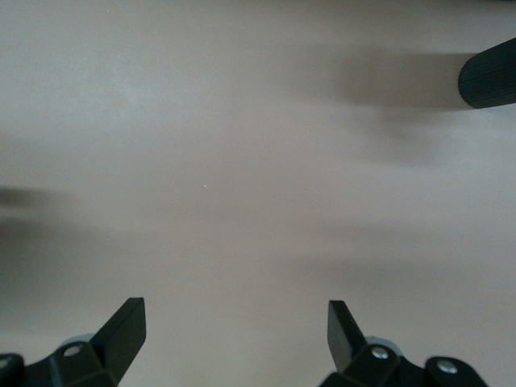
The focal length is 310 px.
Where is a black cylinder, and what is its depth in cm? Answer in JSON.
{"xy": [488, 81], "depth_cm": 45.6}
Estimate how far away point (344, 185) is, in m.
0.56
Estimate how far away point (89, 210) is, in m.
0.57
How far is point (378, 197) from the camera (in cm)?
57.0
